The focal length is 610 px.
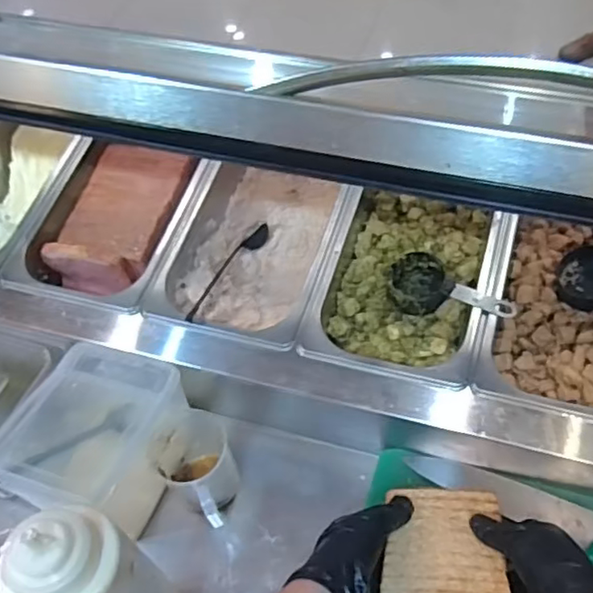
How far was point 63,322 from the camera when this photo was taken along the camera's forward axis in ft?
2.237

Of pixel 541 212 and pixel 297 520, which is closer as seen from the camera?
pixel 541 212

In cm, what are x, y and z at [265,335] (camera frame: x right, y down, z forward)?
(-3.2, 4.2, 64.8)

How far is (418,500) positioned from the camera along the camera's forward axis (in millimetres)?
525

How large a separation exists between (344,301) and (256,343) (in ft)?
0.360

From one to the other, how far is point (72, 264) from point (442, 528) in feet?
1.699

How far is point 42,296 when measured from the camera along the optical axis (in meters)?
0.699

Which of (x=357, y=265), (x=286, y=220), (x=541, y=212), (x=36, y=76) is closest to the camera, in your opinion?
(x=541, y=212)

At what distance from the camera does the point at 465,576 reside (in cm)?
47.6

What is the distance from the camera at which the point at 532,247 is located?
0.673 metres

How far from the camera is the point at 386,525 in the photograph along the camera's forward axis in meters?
0.479

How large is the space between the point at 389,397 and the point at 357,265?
17.2 centimetres

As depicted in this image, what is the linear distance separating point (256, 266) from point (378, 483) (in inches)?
11.91

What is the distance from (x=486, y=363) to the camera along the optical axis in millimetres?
579

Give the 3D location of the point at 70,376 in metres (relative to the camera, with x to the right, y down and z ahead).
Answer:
(-0.223, 0.082, 0.626)

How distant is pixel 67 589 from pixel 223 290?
1.256ft

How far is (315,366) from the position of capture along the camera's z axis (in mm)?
606

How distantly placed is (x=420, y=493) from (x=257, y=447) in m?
0.216

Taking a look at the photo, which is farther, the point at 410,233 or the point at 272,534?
the point at 410,233

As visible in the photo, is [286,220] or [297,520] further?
[286,220]

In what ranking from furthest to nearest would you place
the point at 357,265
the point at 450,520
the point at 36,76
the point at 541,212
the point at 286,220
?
the point at 286,220
the point at 357,265
the point at 450,520
the point at 36,76
the point at 541,212

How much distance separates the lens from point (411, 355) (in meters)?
0.634

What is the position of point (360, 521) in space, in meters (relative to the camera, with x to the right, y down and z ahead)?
(0.050, 0.174, 0.455)
